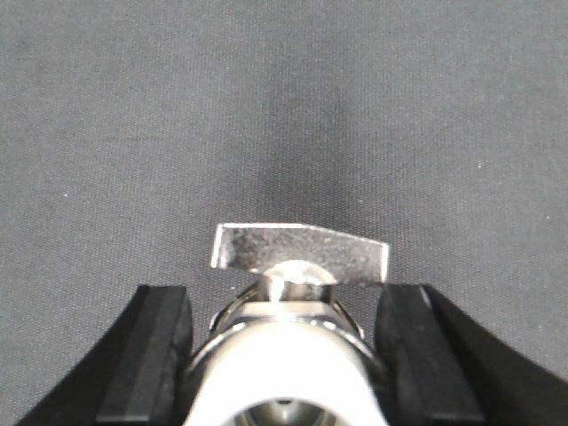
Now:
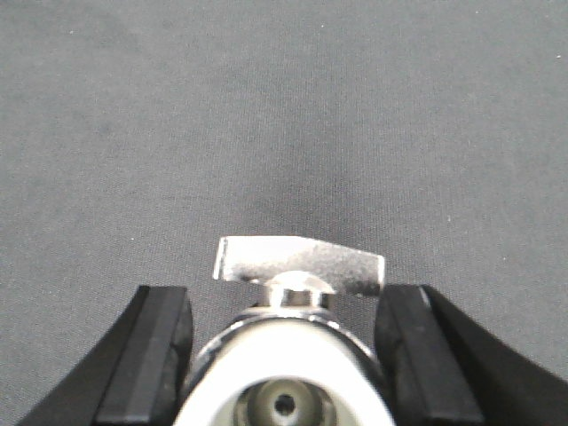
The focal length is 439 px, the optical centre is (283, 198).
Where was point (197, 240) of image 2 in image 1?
[153, 196]
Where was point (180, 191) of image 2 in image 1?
[128, 129]
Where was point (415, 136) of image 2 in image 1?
[439, 49]
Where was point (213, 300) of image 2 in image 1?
[175, 273]
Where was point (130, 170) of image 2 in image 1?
[61, 102]
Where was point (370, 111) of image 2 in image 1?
[380, 14]
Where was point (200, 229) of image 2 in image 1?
[155, 181]
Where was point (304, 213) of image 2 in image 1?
[291, 158]
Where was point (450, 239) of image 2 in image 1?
[479, 192]
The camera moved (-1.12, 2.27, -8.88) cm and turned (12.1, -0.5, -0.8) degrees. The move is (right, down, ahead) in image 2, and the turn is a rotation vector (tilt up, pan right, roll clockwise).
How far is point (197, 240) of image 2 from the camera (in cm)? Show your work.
Same point in image 1: (153, 196)
Lens distortion: small
With the camera's turn undone = (153, 196) rotated by (-12.1, 0.5, 0.8) degrees = (154, 288)
Shift in y = 288 - 240 = 48 px
Pixels from centre = 288 - 198 = 90 px
Depth = (focal length * move down - pixels from centre * move ahead) / shift = (439 * 2.27 - 90 * (-8.88)) / 48 = (996.53 - (-799.2)) / 48 = 1795.73 / 48 = 37.4 cm
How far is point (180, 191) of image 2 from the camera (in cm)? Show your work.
Same point in image 1: (128, 129)
Lens distortion: small
With the camera's turn undone = (128, 129) rotated by (-12.1, 0.5, 0.8) degrees = (134, 220)
Shift in x = 134 - 180 = -46 px
Pixels from centre = 134 - 283 = -149 px
Depth = (focal length * move right - pixels from centre * move ahead) / shift = (439 * (-1.12) - (-149) * (-8.88)) / (-46) = (-491.68 - 1323.12) / (-46) = -1814.8 / (-46) = 39.5 cm
